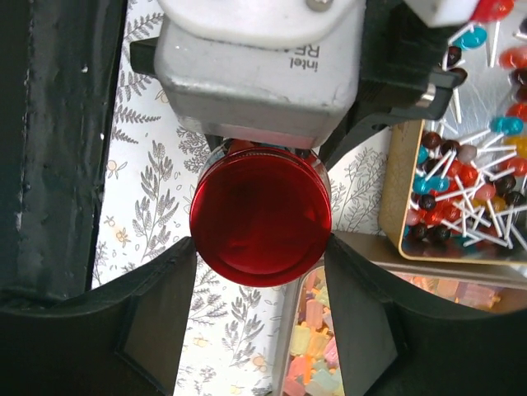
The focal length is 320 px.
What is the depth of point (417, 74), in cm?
6.7
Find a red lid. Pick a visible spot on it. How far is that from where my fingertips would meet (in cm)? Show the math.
Where the fingertips would meet: pixel (260, 243), depth: about 14.9 cm
Red lid: pixel (260, 209), depth: about 13.9 cm
Forward = object depth - fingertip depth = 13.9 - 14.9 = -1.0 cm
Right of the fingertips: about 0.0 cm
Down from the fingertips: about -1.6 cm
Straight-line distance = sqrt(forward^2 + right^2 + down^2) = sqrt((-1.0)^2 + 0.0^2 + (-1.6)^2) = 1.9 cm
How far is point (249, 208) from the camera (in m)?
0.14
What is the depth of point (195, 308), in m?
0.31
